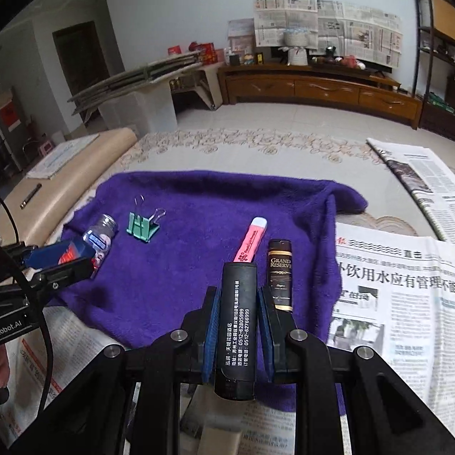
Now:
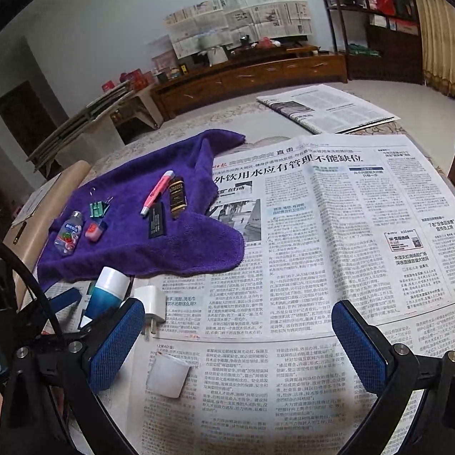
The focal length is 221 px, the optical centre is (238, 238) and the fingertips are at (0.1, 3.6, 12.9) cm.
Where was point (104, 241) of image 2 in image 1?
[143, 290]
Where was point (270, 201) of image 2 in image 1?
[394, 333]
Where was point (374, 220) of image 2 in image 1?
out of view
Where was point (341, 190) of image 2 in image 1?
[454, 339]
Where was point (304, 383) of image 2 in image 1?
out of view
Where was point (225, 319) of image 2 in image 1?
out of view
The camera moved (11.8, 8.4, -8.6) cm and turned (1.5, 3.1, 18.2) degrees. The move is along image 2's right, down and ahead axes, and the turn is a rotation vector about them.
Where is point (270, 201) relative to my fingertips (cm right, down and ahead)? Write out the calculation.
Match in image 1: (394, 333)
Lens distortion: too large to triangulate
Estimated depth ≈ 24.2 cm
Right of the camera = (x − centre x) × depth ÷ focal length = (270 − 238) × 24.2 ÷ 221 = 3.5 cm
Down from the camera = (y − centre y) × depth ÷ focal length = (201 − 238) × 24.2 ÷ 221 = -4.1 cm
Offset = (right, down, depth) − fingertips = (3.5, -4.1, 24.2) − (0.1, 3.6, 12.9) = (3.4, -7.7, 11.3) cm
Between the fingers? no
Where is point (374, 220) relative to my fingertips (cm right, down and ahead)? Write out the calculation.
Match in image 1: out of view, so can't triangulate
Estimated depth ≈ 18.6 cm
Right of the camera ≈ 13.3 cm
Down from the camera ≈ -1.7 cm
Offset = (right, down, depth) − fingertips = (13.3, -1.7, 18.6) − (0.1, 3.6, 12.9) = (13.2, -5.3, 5.7) cm
Between the fingers? no
